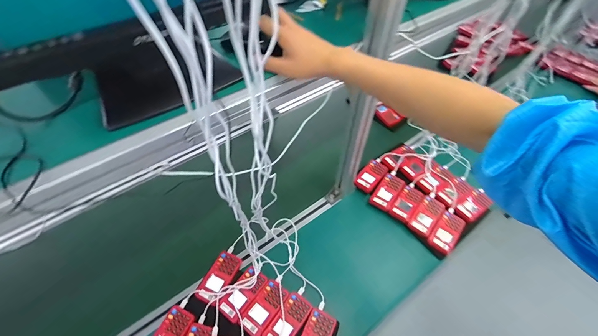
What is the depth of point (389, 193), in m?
0.835
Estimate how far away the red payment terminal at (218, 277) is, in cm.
68.4
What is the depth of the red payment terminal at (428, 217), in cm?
78.8
